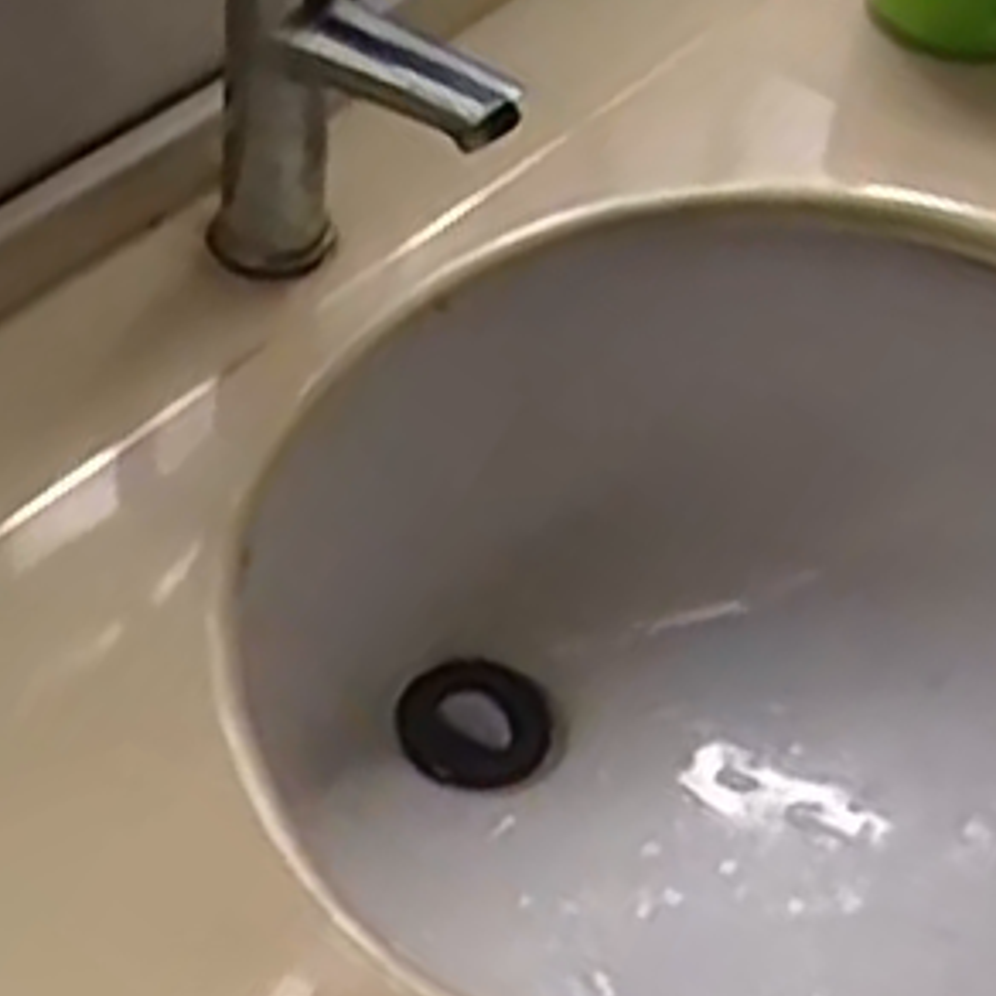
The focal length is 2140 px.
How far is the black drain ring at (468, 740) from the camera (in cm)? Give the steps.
Endpoints: (393, 724), (554, 724)
True span ≈ 6.5 cm
Span in pixels = 554 - 393 = 161 px
Distance from the camera = focal length * true span / span in pixels = 2140 * 6.5 / 161 = 86.4 cm
